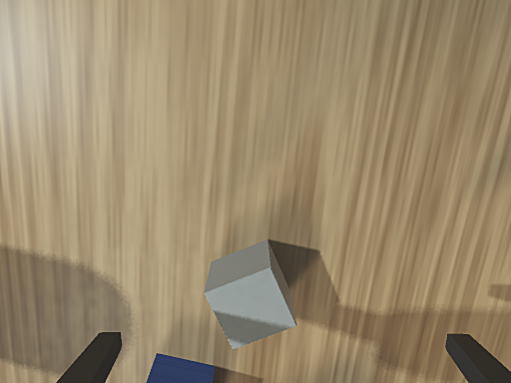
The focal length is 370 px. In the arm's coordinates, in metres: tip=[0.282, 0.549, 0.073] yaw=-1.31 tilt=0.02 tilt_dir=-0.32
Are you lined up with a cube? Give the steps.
Cube: pixel (250, 295)
Spot straight below the gripper: (278, 301)
Error right in the image ≈ -0.011 m
Error up in the image ≈ 0.002 m
Image right, in the arm's axes = (cos(yaw), sin(yaw)) = (cos(-1.31), sin(-1.31)) = (0.258, -0.966)
Image up, in the arm's axes = (-sin(yaw), cos(yaw)) = (0.966, 0.258)
Move = error right × image right + error up × image up = -0.011 × (0.258, -0.966) + 0.002 × (0.966, 0.258) = (-0.001, 0.011) m
Goal = tip + move = (0.282, 0.549) + (-0.001, 0.011) = (0.281, 0.560) m
Distance to move = √((-0.001)² + 0.011²) = 0.011 m
Lined up (within 0.02 m)? 0.011 < 0.02, so yes
